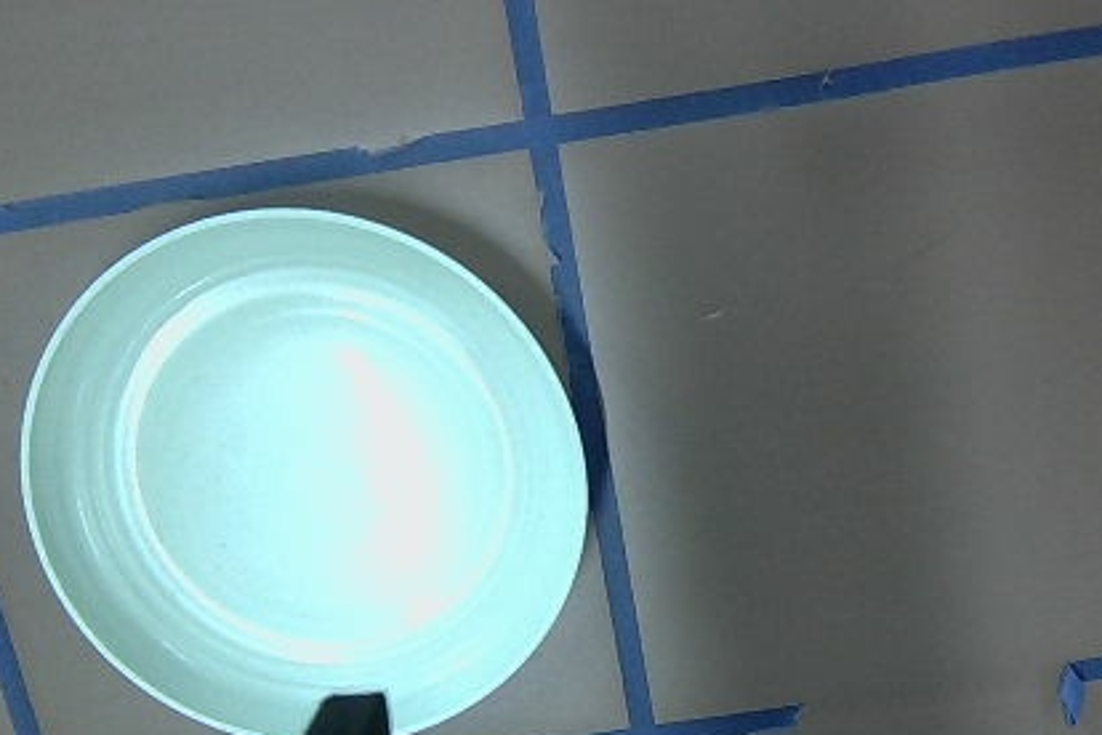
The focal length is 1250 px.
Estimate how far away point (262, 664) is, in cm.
46.9
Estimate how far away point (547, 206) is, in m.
0.436
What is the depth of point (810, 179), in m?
0.436
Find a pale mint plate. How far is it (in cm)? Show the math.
Position in the image: (310, 475)
Opposite edges: (19, 476), (586, 476)
Apparent size = 586 − 19 = 567 px
Actual size ≈ 19.8 cm
Depth = focal length × actual size / apparent size = 1250 × 19.8 / 567 = 43.7 cm
